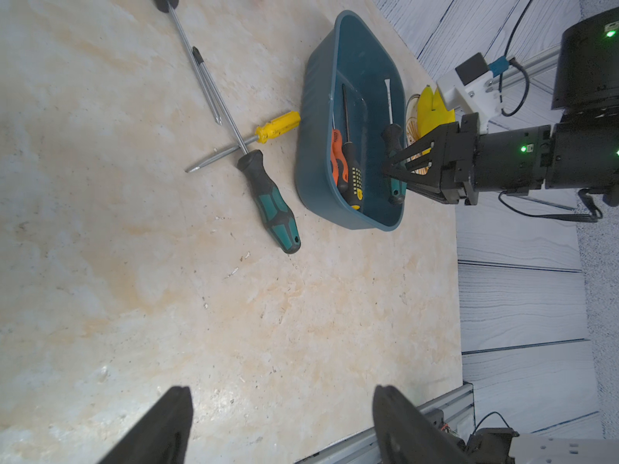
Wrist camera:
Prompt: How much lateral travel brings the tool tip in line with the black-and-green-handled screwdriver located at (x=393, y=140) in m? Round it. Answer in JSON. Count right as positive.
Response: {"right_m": 0.15}

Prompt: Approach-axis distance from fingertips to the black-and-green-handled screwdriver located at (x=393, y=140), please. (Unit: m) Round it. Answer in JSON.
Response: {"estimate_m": 0.29}

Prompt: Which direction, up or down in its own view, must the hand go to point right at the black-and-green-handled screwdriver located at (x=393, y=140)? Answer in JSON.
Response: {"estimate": "up"}

